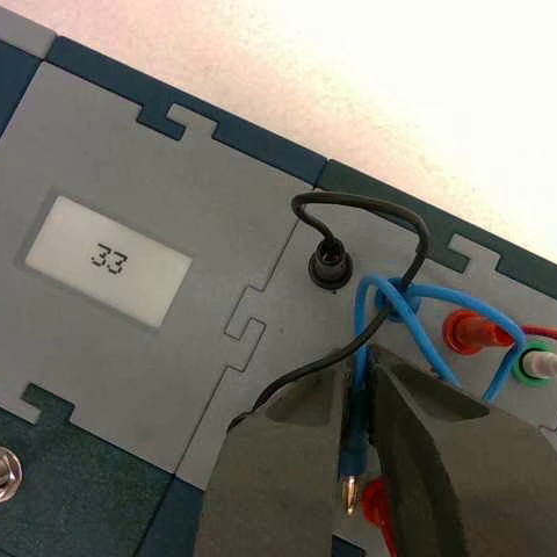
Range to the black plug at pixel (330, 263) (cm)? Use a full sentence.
The camera sees the black plug at pixel (330, 263) at a depth of 14.2 cm.

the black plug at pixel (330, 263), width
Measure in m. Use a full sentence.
The true width of the black plug at pixel (330, 263) is 0.013 m.

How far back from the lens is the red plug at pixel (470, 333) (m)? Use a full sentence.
The camera is separated from the red plug at pixel (470, 333) by 0.147 m.

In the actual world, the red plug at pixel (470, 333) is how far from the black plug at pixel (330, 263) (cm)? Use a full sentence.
Taking depth into account, the red plug at pixel (470, 333) and the black plug at pixel (330, 263) are 4.7 cm apart.

